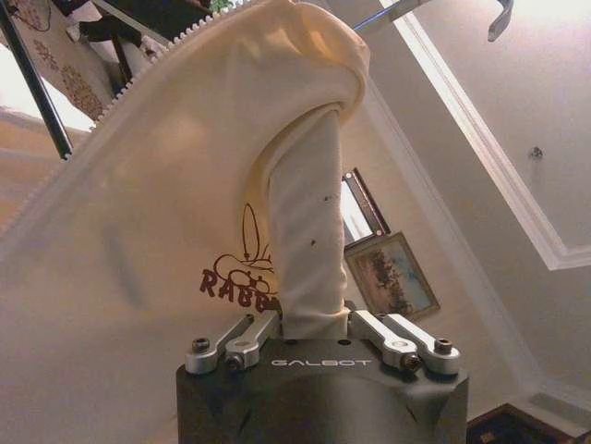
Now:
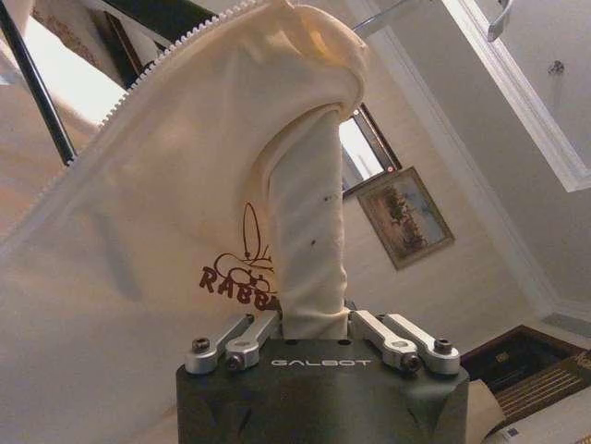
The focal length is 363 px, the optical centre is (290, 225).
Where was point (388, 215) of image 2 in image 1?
[375, 278]
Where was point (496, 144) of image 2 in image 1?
[481, 217]
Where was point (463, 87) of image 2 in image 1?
[450, 161]
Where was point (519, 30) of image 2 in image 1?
[501, 116]
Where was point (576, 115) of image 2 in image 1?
[555, 197]
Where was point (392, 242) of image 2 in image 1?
[378, 307]
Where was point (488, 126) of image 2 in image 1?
[474, 199]
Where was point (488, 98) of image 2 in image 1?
[473, 174]
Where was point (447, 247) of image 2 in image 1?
[432, 315]
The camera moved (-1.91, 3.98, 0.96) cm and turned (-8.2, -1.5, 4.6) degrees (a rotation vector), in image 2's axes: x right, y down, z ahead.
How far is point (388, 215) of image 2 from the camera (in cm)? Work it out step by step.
Match in image 1: (375, 278)
Lens distortion: small
Without the rotation = (375, 278) rotated by (8.2, 1.5, -4.6) degrees = (386, 219)
Parallax in y = 219 − 215 = 4 px, too small to triangulate
Depth by eye ≈ 354.7 cm
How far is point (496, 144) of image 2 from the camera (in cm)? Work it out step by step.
Match in image 1: (481, 217)
Lens distortion: small
Without the rotation = (481, 217) rotated by (8.2, 1.5, -4.6) degrees = (493, 148)
Parallax in y = 148 − 144 = 4 px, too small to triangulate
Depth by eye ≈ 298.4 cm
